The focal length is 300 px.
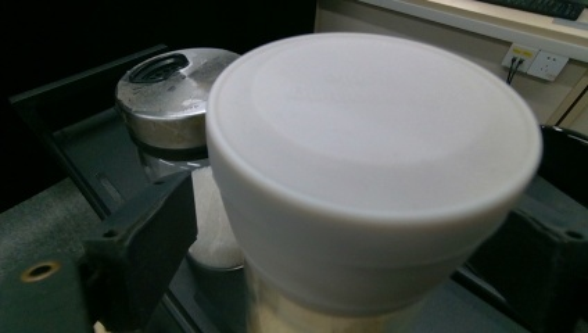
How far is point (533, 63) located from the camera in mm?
2050

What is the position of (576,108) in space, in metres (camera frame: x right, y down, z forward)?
(1.939, -0.393, 2.056)

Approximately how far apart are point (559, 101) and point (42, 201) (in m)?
3.160

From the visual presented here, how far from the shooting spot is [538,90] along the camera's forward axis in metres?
2.122

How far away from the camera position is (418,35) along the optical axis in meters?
2.340

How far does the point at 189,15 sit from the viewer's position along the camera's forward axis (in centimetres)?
148.9

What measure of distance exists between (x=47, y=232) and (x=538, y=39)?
117.84 inches

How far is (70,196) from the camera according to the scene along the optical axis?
1.403 meters

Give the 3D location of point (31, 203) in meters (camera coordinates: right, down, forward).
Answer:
(-1.190, 0.168, 1.358)

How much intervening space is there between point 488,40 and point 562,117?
0.748 meters

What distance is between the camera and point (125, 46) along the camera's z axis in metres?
1.282

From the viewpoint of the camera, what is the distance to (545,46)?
1981 mm

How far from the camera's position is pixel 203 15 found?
155.7cm

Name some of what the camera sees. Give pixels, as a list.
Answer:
- white-lidded jar (375,172)
